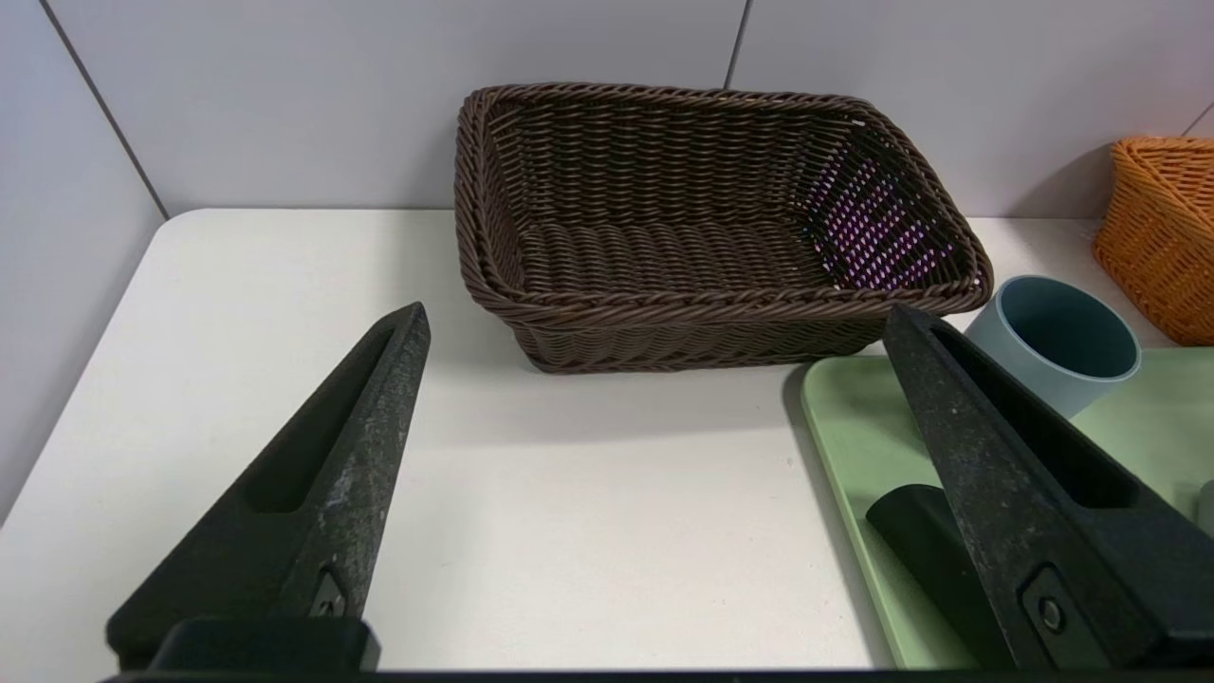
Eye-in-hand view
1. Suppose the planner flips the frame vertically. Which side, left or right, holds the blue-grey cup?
right
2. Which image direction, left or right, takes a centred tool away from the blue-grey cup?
left
